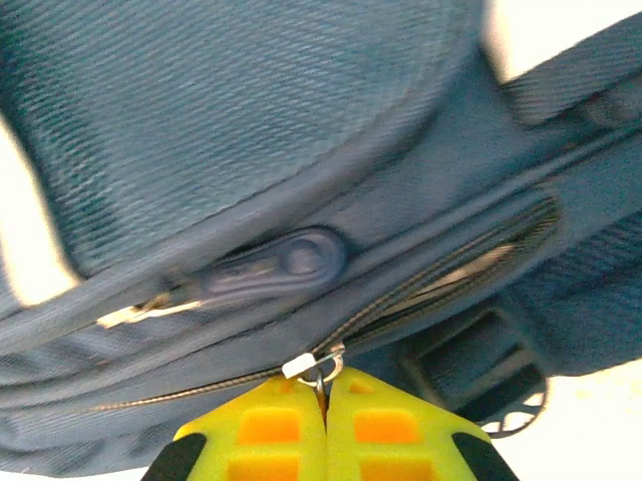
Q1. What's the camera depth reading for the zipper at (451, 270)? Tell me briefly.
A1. It's 8.7 centimetres away.

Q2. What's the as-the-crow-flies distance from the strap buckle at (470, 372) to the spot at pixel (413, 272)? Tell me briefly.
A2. The distance is about 4.1 centimetres.

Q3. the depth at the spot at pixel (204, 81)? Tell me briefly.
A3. 7.9 centimetres from the camera.

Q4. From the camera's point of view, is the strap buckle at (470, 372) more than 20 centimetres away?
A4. no

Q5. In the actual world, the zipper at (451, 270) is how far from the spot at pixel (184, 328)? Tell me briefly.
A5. Around 6.1 centimetres.

